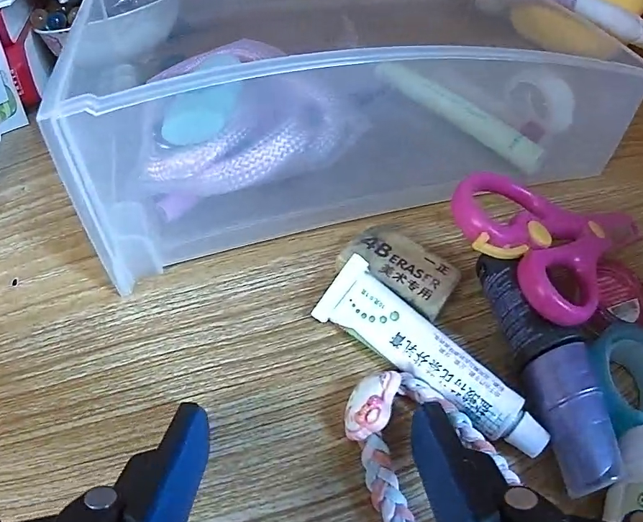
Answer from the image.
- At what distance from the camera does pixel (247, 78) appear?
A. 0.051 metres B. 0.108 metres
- B.
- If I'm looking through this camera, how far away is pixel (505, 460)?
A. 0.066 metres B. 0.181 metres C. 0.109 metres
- C.
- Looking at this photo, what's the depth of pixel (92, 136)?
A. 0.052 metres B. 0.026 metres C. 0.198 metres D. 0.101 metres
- D.
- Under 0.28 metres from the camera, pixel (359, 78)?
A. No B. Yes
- B.
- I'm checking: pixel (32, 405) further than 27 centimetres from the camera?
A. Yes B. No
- B.
